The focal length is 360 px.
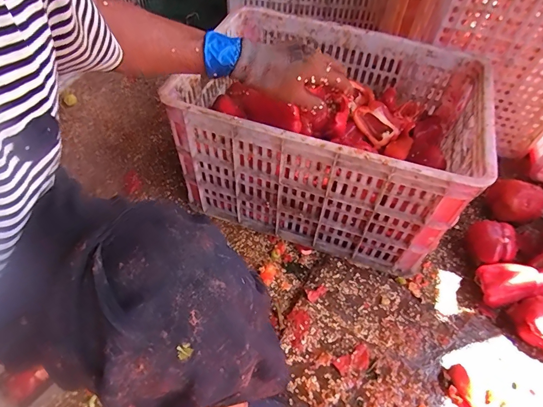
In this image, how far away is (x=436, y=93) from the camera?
0.74m

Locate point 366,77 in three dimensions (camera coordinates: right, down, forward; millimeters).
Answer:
(199, -265, 754)

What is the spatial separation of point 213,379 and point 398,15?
1196 mm

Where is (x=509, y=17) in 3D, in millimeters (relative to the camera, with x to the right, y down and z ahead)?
(459, -358, 686)

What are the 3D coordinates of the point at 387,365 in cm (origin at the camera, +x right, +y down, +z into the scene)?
(19.1, 26.7, 58.4)

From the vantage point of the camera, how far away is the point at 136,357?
0.18 m

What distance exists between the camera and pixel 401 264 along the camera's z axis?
66.0 cm

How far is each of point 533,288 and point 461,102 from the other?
1.215 ft

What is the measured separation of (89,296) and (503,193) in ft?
2.65

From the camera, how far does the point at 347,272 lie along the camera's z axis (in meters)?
0.69

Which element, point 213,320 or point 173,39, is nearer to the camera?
point 213,320

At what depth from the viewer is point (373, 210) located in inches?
22.60

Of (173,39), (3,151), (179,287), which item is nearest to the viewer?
(179,287)

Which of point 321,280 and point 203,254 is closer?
point 203,254

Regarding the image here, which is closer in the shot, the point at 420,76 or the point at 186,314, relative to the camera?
the point at 186,314

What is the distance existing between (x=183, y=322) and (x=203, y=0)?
1.35m

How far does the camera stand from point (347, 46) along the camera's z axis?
2.369 ft

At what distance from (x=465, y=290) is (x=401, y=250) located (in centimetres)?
17.0

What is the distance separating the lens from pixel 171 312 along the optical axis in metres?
0.18

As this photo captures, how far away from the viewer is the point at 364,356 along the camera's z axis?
1.937ft

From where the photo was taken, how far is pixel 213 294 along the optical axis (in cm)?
19.5

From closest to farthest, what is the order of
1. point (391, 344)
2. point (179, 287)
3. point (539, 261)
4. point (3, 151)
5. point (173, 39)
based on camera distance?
point (179, 287)
point (3, 151)
point (173, 39)
point (391, 344)
point (539, 261)

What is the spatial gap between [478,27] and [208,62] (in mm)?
642
